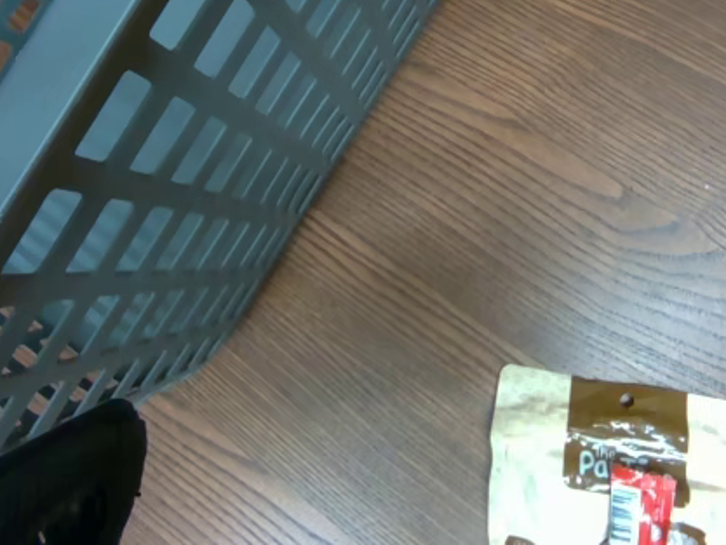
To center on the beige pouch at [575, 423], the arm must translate right.
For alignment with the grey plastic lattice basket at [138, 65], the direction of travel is left.
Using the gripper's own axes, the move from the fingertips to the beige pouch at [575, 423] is 8.4 cm right, 18.1 cm down and 18.5 cm forward.
